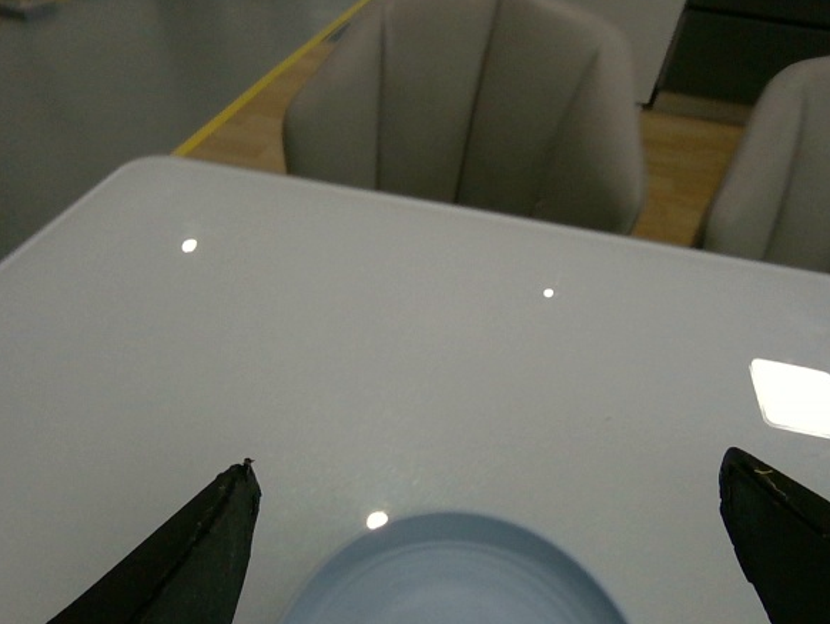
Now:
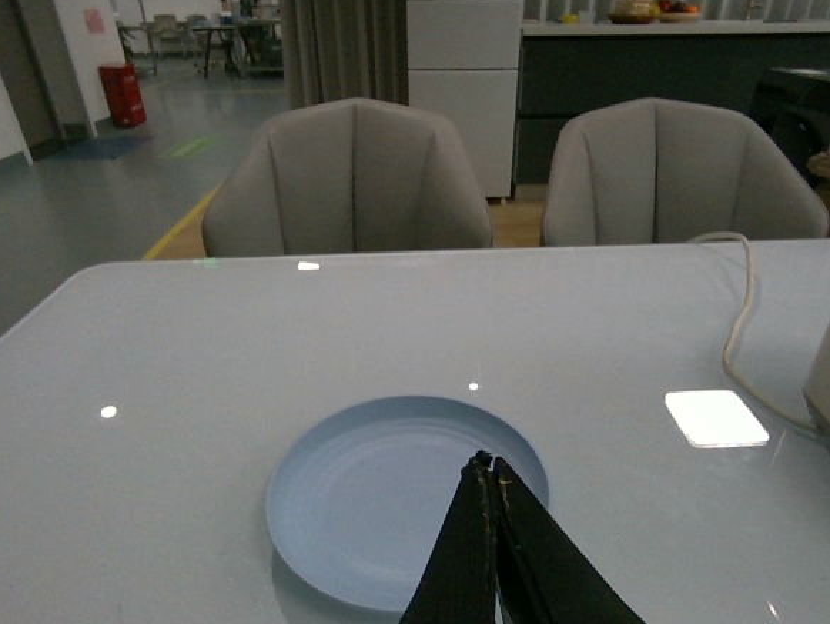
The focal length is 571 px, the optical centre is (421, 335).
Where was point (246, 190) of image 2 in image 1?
[342, 82]
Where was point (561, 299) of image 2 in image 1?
[717, 350]
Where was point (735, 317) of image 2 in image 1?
out of view
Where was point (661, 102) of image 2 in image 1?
out of view
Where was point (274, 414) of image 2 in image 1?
[304, 468]
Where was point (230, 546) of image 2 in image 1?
out of view
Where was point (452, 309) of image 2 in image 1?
[568, 332]
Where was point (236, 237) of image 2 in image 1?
[320, 142]
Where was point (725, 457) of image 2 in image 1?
out of view
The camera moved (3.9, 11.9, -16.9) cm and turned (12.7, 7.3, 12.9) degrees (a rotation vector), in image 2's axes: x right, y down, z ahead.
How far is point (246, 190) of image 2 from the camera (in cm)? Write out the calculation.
Same point in image 1: (342, 82)
Lens distortion: small
Corrected for the turn = (342, 82) rotated by (-12.7, -7.3, -12.9) degrees = (235, 246)
Shift in y = 246 - 190 = 56 px
Pixels from centre = 246 - 335 = -89 px
Depth = (focal length · move down - pixels from centre · move ahead) / shift = (571 · 11.9 - (-89) · (-16.9)) / 56 = (6794.9 - 1504.1) / 56 = 5290.8 / 56 = 94.5 cm
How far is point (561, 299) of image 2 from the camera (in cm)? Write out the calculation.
Same point in image 1: (717, 350)
Lens distortion: small
Corrected for the turn = (717, 350) rotated by (-12.7, -7.3, -12.9) degrees = (645, 417)
Shift in y = 417 - 299 = 118 px
Pixels from centre = 417 - 335 = 82 px
Depth = (focal length · move down - pixels from centre · move ahead) / shift = (571 · 11.9 - 82 · (-16.9)) / 118 = (6794.9 - (-1385.8)) / 118 = 8180.7 / 118 = 69.3 cm
